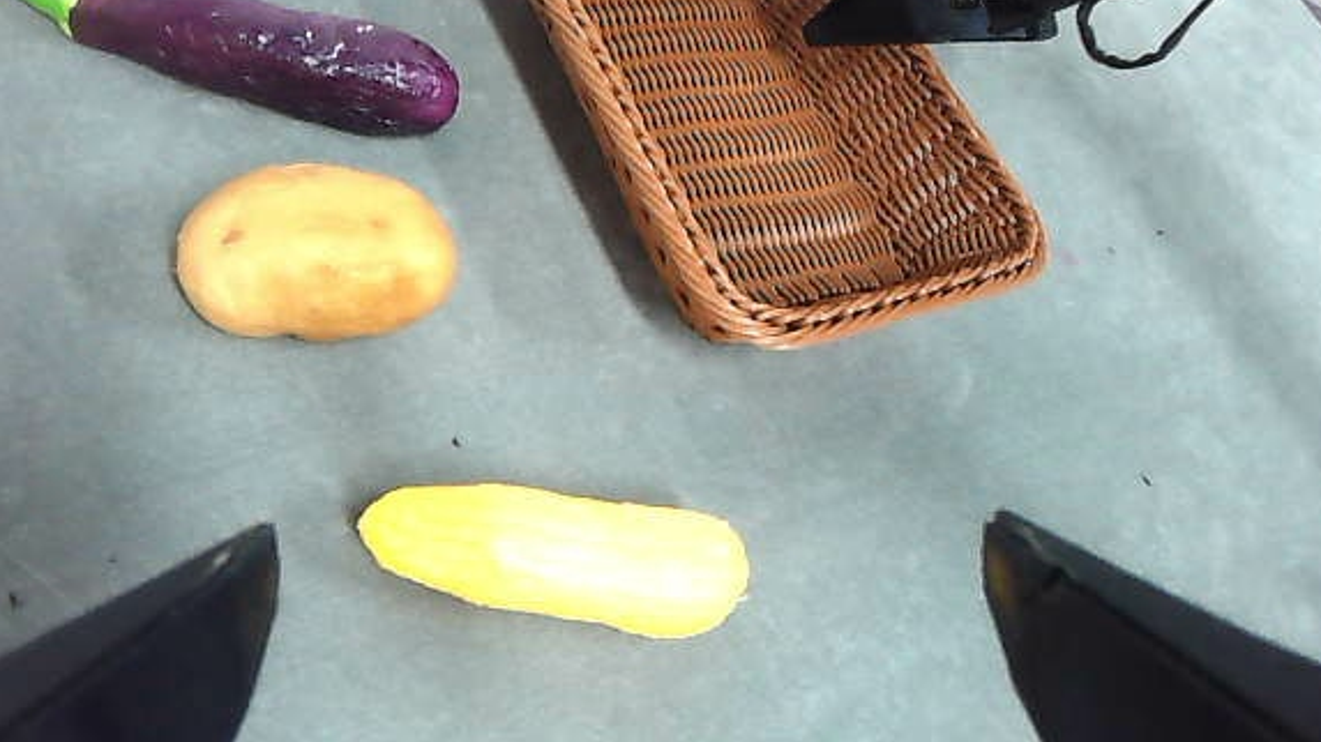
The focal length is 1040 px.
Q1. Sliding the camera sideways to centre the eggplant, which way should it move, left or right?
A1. Left.

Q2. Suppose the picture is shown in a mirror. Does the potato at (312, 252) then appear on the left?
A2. No.

